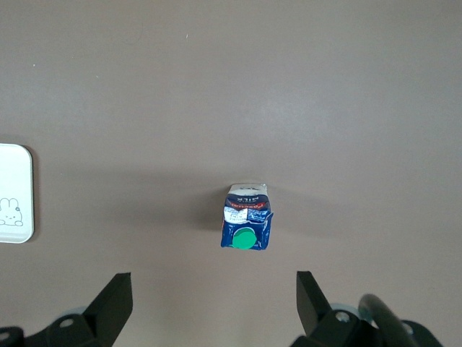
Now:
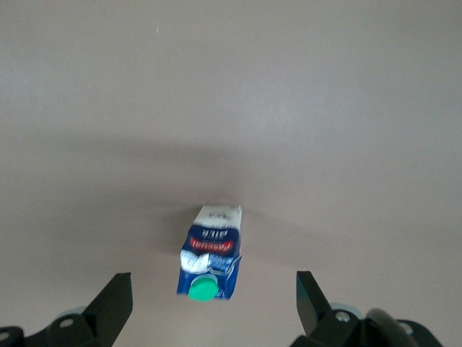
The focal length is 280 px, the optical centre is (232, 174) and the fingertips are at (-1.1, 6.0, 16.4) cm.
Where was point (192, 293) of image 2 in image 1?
[235, 242]
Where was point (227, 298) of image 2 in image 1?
[263, 249]
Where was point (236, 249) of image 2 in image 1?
[268, 207]
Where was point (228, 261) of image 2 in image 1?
[263, 213]
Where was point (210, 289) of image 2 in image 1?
[250, 238]
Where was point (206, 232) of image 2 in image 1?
[241, 199]
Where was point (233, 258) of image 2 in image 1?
[267, 212]
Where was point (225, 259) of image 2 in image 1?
[261, 212]
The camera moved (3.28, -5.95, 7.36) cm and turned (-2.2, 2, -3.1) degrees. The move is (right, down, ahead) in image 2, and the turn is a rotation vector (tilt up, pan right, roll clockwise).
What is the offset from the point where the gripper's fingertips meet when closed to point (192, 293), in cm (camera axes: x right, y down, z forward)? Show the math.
In image 1: (235, 242)
Lens distortion: small
With the camera's turn undone = (235, 242) rotated by (2.2, -2, 3.1) degrees = (222, 231)
Shift in y = 231 − 293 = -62 px
Pixels from centre = 231 − 174 = 57 px
Depth = (focal length × move down − pixels from centre × move ahead) / shift = (280 × (-5.95) − 57 × 7.36) / (-62) = (-1666 − 419.52) / (-62) = -2085.52 / (-62) = 33.6 cm
Right of the camera = (x − centre x) × depth / focal length = (192 − 232) × 33.6 / 280 = -4.8 cm
Down from the camera = (y − centre y) × depth / focal length = (293 − 174) × 33.6 / 280 = 14.3 cm
From the fingertips = (right, down, depth) − fingertips = (-4.8, 14.3, 33.6) − (-1.1, 6.0, 16.4) = (-3.7, 8.3, 17.2) cm
Between the fingers? no
